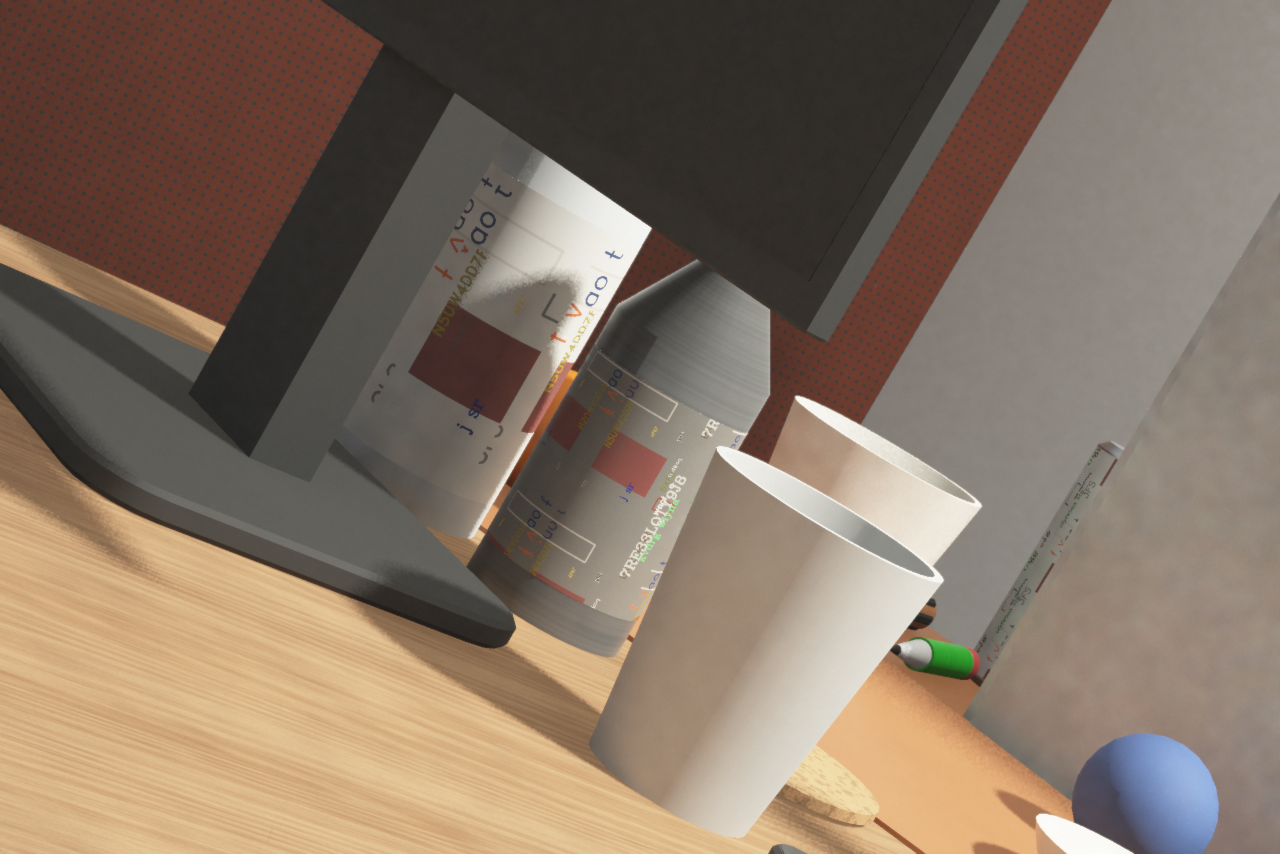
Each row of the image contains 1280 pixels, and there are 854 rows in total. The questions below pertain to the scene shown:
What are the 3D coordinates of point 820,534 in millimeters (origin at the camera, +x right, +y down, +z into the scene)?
(52, 31, 825)

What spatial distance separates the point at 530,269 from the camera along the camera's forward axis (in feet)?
3.376

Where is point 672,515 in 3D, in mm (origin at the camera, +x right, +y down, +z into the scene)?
(11, 30, 988)

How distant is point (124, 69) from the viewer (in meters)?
3.862

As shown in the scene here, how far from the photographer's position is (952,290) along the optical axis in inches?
104.30

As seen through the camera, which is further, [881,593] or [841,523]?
[841,523]

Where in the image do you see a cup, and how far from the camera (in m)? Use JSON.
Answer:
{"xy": [753, 643], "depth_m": 0.834}

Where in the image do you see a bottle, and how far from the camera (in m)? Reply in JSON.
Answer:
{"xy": [627, 458], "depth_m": 0.977}

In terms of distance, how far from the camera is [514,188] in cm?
103.0

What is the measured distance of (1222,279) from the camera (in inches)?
94.11

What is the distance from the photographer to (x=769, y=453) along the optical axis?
4.320 m

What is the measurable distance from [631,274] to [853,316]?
0.358 m

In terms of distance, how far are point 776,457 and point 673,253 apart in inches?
117.08

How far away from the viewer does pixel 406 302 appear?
0.944m

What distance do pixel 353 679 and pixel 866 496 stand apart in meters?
0.427

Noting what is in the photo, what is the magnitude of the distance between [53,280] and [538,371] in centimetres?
19.7

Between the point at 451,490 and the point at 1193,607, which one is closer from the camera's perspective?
the point at 451,490

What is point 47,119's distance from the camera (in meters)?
3.852

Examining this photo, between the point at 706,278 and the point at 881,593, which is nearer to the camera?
the point at 881,593
